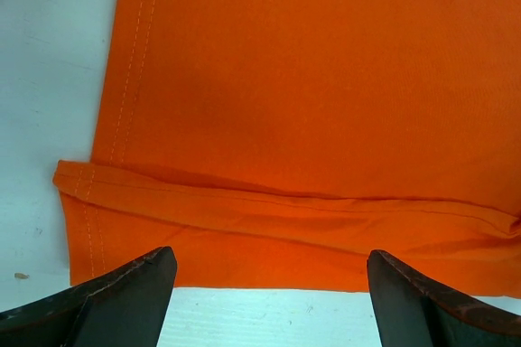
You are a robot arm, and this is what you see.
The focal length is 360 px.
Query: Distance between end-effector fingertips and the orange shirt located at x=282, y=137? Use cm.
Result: 11.1
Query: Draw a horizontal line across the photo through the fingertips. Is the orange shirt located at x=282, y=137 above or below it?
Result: above
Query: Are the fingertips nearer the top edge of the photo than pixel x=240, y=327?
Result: yes
